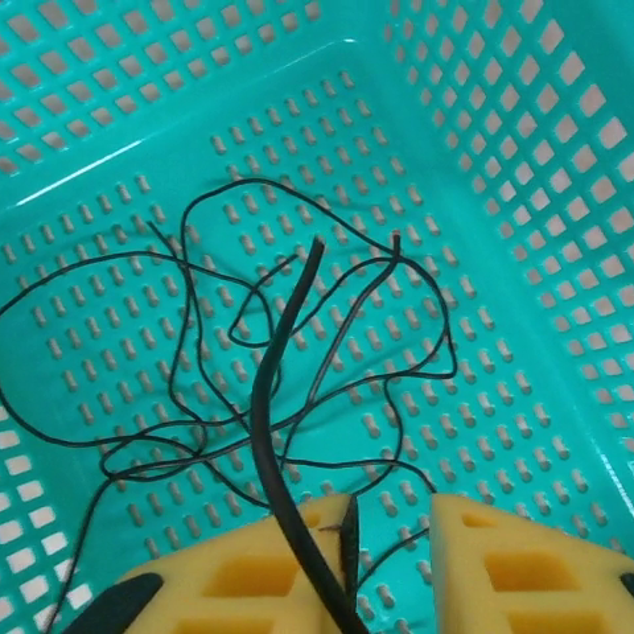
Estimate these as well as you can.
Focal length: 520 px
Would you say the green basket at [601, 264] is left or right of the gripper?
The green basket at [601, 264]? right.
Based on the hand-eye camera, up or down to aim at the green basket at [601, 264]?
Should be up.
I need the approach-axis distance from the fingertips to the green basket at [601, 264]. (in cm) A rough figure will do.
About 9 centimeters along the axis.
